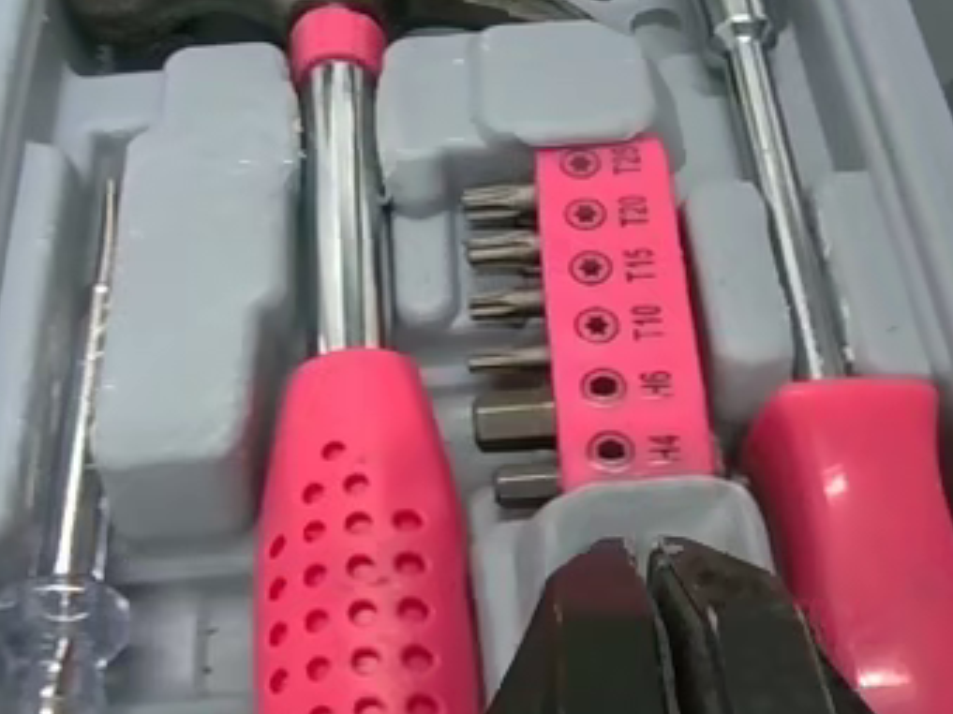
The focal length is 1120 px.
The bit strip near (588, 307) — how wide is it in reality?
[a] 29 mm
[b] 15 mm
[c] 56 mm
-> b
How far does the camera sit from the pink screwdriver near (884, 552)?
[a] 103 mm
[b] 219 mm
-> a
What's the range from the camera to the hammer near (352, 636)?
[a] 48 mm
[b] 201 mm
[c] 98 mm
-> c
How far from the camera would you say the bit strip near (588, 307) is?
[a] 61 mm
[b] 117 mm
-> b
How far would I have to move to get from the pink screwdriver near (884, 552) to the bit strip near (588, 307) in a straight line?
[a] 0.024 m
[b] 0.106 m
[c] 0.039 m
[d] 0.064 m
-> c
